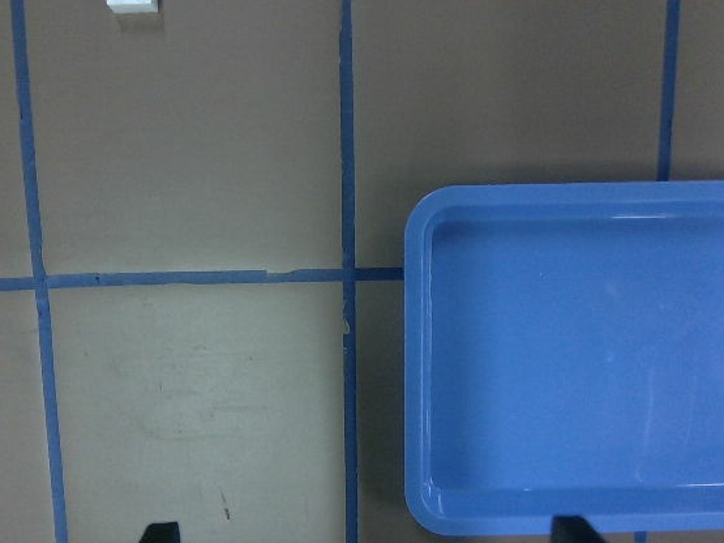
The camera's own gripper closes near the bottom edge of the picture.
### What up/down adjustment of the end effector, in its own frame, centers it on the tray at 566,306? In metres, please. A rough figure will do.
Up by 0.04 m

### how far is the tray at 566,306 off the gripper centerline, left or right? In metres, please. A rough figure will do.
Right by 0.17 m

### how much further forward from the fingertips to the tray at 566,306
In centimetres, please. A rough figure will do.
About 27 cm

